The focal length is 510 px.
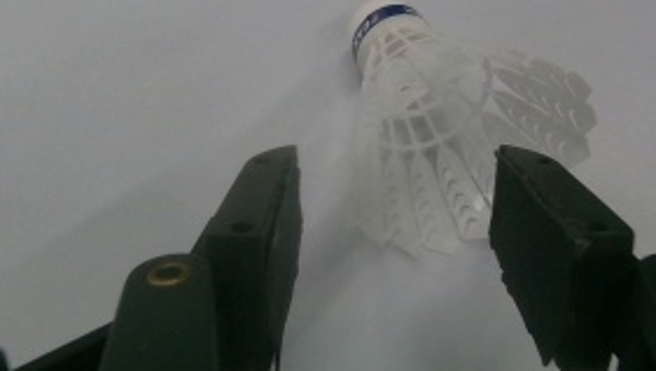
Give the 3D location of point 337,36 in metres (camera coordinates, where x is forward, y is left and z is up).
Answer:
(0.177, -0.003, 0.053)

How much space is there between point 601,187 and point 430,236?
0.07 metres

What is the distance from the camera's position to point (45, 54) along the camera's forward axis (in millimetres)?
151

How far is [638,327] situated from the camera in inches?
2.63

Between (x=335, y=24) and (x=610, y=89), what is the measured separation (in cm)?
11.0

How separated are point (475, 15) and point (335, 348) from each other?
14.1cm

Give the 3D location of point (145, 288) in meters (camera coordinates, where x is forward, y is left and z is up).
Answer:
(0.068, 0.024, -0.013)

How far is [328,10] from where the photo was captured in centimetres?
18.3

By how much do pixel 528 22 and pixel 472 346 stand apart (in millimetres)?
137

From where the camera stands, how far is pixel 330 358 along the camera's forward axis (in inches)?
4.93

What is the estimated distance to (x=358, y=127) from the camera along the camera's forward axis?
15.9 centimetres

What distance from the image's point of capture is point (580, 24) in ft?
0.68

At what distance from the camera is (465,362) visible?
0.13 metres

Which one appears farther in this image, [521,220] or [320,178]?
[320,178]

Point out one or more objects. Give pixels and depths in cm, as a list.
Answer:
- white shuttlecock [437, 127]: 15.3 cm

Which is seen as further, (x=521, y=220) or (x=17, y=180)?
(x=17, y=180)

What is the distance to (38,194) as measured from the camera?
5.18 inches
